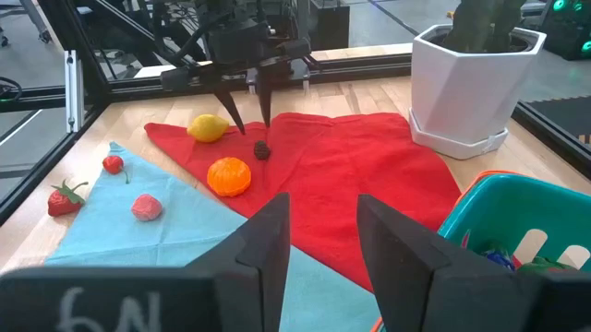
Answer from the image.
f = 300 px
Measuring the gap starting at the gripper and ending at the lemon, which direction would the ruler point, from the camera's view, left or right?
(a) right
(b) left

b

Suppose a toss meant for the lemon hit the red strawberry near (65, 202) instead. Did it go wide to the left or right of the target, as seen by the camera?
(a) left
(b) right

a

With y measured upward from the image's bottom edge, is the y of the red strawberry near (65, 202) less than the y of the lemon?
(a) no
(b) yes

b

